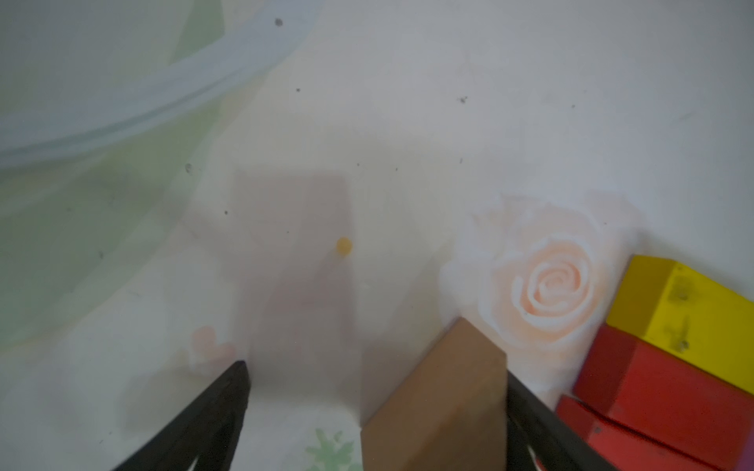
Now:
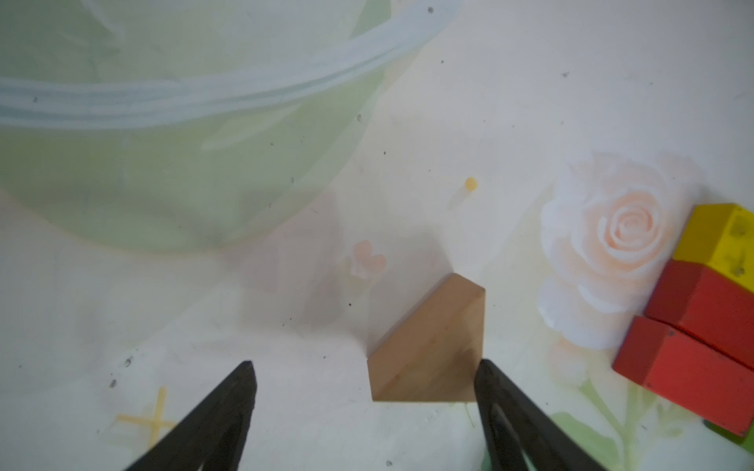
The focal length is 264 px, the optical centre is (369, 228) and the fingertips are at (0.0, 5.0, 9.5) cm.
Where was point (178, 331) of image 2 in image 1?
out of view
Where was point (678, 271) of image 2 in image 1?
[611, 342]
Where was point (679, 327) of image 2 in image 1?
[608, 419]
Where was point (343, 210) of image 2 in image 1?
[174, 289]
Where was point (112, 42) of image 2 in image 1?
out of view
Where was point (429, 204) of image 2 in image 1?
[291, 274]
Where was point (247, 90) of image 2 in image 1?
[30, 139]
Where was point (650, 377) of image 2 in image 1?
out of view
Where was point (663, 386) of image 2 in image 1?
out of view
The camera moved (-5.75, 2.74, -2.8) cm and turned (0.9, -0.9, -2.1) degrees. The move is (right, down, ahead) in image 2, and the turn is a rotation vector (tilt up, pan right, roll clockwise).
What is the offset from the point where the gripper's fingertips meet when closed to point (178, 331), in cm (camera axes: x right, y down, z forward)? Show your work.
Match in image 1: out of view, so can't triangulate
Depth by eye ~ 11.9 cm
Right of the camera ~ -8.6 cm
Down from the camera ~ 4.4 cm
Offset = (right, down, depth) - fingertips = (-8.6, 4.4, 11.9) - (0.0, 5.0, 9.5) = (-8.6, -0.6, 2.4) cm
Would the fingertips close on that exact spot? no
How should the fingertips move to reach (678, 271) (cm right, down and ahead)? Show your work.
Match in image 1: (611, 342)
Lens distortion: small
Without the rotation = (611, 342) rotated by (-0.9, 0.9, 2.1) degrees = (616, 358)
Parallax in y = 358 - 271 = 87 px
Pixels from centre = 358 - 228 = 130 px
Depth = (focal length * move down - pixels from centre * move ahead) / parallax = (264 * 2.74 - 130 * (-2.8)) / 87 = (723.36 - (-364)) / 87 = 1087.36 / 87 = 12.5 cm
Right of the camera ~ 14.7 cm
Down from the camera ~ 1.9 cm
Offset = (right, down, depth) - fingertips = (14.7, 1.9, 12.5) - (0.0, 5.0, 9.5) = (14.7, -3.1, 3.0) cm
Would the fingertips close on that exact spot? no
